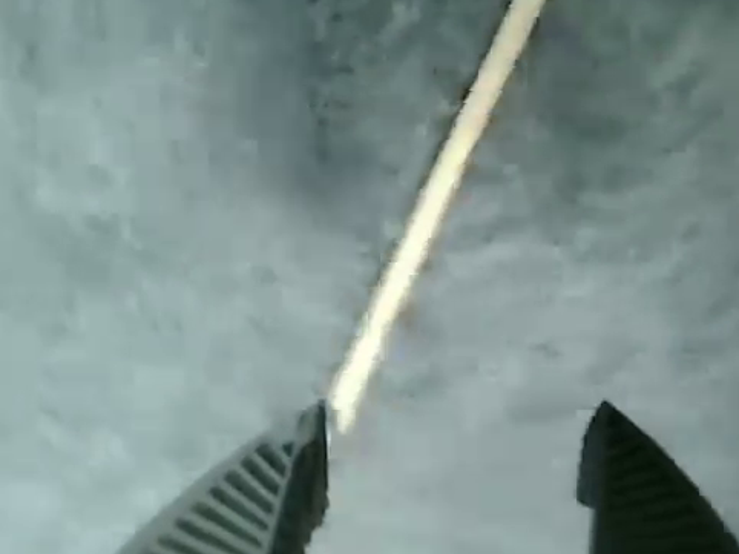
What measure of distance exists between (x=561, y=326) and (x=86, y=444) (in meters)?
0.129

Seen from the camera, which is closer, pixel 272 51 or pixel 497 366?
pixel 272 51

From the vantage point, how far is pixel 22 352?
171 mm

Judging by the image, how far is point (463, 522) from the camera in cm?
20.3

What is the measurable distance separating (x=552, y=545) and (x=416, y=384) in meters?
0.075

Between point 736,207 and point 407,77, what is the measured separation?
0.086 meters

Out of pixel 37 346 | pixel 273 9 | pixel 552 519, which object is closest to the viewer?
pixel 273 9

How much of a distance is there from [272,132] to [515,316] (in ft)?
0.248

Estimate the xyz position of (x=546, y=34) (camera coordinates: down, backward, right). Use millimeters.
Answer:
(-51, -149, 37)

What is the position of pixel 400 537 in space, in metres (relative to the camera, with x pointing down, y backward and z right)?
(0.078, -0.204, 0.009)

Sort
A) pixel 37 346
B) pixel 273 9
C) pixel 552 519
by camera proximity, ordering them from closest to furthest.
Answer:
pixel 273 9 → pixel 37 346 → pixel 552 519

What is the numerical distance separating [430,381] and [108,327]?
8.2 cm

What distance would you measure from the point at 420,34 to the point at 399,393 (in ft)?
0.293

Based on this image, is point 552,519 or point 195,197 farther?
point 552,519

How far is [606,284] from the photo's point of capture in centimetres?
17.4

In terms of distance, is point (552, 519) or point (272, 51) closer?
point (272, 51)

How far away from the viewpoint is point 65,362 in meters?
0.173

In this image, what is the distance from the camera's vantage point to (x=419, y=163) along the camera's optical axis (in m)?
0.158

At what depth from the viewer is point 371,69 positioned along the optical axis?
0.489 ft

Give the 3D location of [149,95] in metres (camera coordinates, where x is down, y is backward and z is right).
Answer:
(-0.038, -0.148, -0.046)

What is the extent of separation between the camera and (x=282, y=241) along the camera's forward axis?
164 mm

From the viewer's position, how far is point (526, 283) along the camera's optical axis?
0.173 m

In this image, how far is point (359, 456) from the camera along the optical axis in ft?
0.626
